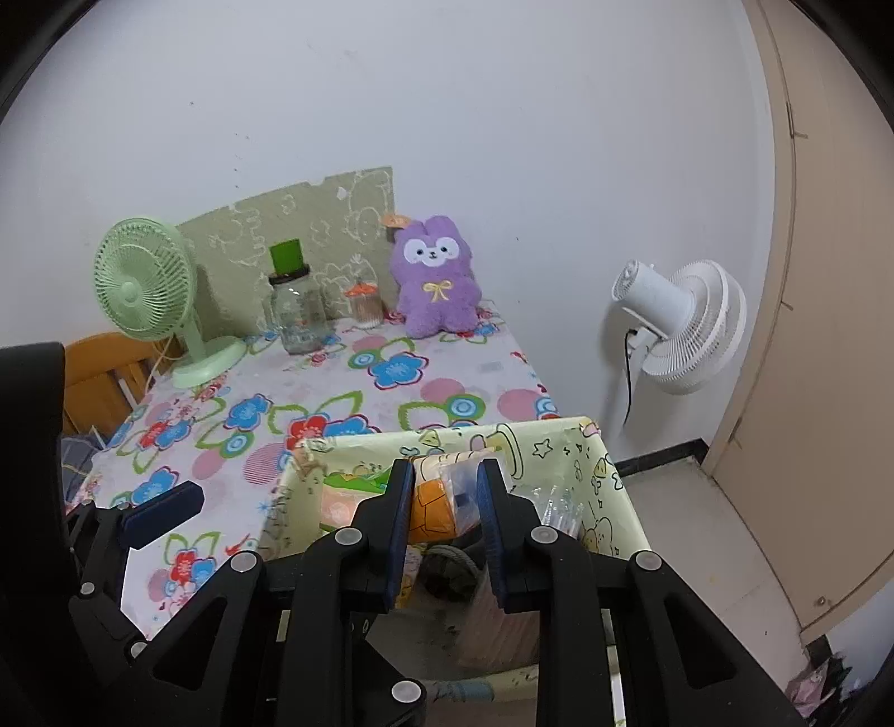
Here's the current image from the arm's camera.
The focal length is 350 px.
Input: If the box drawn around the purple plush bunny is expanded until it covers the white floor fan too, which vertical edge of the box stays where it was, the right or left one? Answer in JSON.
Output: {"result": "left"}
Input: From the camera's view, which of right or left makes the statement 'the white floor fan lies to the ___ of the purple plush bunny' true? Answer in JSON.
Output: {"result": "right"}
